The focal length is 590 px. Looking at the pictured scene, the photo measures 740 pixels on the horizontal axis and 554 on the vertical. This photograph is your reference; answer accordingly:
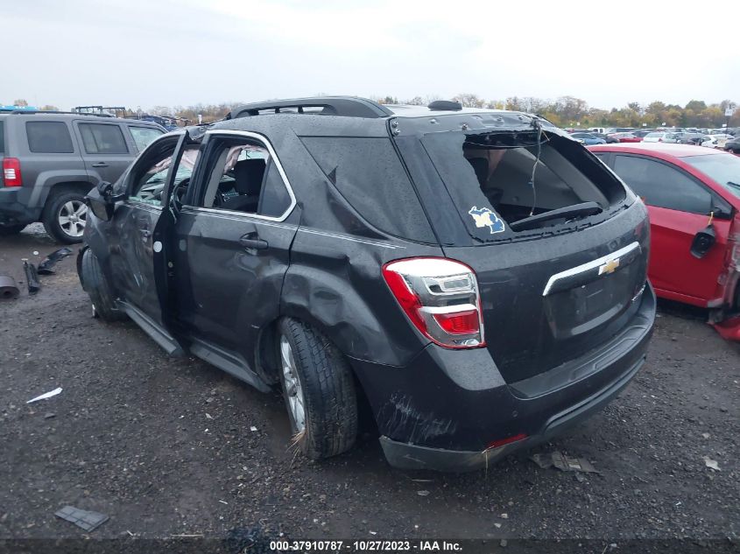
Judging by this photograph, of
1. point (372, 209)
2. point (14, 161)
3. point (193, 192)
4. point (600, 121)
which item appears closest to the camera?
point (372, 209)

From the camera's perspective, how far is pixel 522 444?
2518 mm

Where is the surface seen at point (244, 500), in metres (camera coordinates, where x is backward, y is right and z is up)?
(-2.87, -0.61, -1.08)

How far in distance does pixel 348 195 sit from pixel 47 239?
819 centimetres

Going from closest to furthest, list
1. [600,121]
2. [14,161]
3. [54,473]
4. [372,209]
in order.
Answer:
1. [372,209]
2. [54,473]
3. [14,161]
4. [600,121]

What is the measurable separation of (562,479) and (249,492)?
1.58 meters

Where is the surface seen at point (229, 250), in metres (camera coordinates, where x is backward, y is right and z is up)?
(-3.31, -0.78, 0.15)

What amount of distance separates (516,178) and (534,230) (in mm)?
1000

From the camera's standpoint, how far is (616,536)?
8.55ft

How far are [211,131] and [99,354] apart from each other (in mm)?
2058

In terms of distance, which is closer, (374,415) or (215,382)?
(374,415)

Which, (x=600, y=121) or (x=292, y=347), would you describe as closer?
(x=292, y=347)

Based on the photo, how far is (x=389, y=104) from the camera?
333 centimetres

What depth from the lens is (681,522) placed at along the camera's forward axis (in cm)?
268

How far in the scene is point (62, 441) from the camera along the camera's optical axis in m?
3.38

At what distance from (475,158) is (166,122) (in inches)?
733

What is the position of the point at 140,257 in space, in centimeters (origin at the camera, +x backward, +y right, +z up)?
(-412, -160, 13)

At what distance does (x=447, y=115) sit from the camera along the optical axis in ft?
9.43

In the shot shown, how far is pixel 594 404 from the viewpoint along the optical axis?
271 cm

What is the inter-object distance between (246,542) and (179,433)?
1058 millimetres

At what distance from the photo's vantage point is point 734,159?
5.52 metres

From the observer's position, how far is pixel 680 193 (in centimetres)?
508

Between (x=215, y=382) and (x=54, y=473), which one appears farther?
(x=215, y=382)
